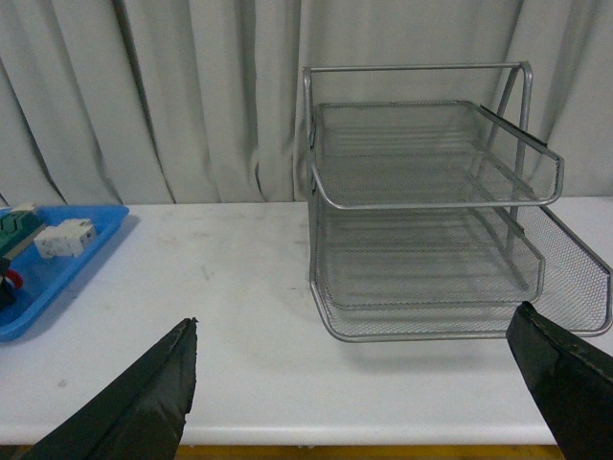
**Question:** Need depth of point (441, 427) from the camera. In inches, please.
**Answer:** Point (441, 427) sits 13.6 inches from the camera.

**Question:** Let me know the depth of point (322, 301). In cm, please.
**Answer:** In this image, the depth of point (322, 301) is roughly 32.4 centimetres.

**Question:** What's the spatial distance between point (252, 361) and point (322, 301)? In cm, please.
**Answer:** The distance of point (252, 361) from point (322, 301) is about 14.7 centimetres.

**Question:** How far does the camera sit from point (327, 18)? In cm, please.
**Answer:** The estimated depth of point (327, 18) from the camera is 57.5 centimetres.

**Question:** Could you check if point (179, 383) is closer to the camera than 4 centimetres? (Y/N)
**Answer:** N

